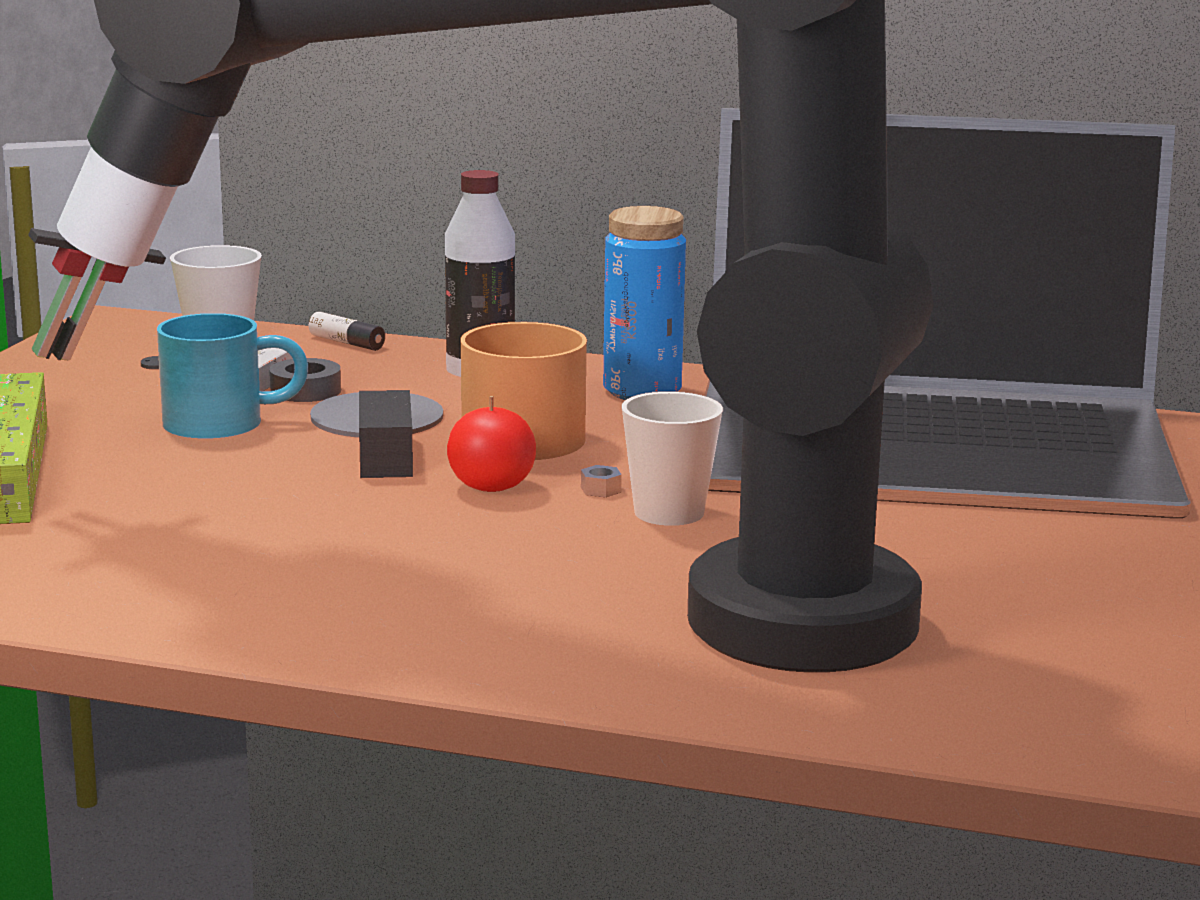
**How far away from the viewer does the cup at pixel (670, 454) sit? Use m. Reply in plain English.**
Roughly 1.39 m from the viewpoint.

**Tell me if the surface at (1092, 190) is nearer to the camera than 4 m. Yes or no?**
Yes

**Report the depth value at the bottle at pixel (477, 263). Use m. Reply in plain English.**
The camera is 1.68 m from the bottle at pixel (477, 263).

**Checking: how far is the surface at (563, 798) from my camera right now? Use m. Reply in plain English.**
The surface at (563, 798) sits about 2.27 m away.

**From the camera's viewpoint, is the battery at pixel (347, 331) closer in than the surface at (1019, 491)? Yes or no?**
No

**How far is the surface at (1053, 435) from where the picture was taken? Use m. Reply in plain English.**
That's 1.56 m.

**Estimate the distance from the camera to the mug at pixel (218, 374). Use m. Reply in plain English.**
Looks like 1.55 m.

